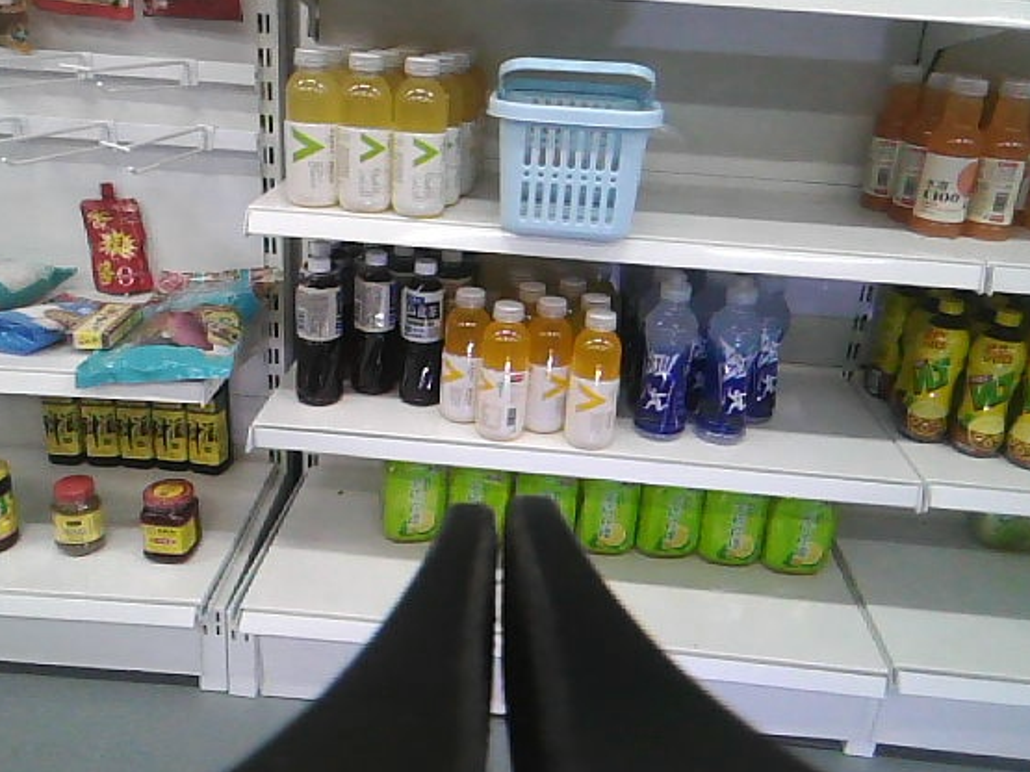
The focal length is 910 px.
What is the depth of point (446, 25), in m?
1.36
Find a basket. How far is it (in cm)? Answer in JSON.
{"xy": [579, 121], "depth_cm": 100.0}
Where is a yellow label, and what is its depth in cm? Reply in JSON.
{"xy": [84, 527], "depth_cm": 132.6}
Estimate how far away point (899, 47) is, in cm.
132.9
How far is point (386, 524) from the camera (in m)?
1.44
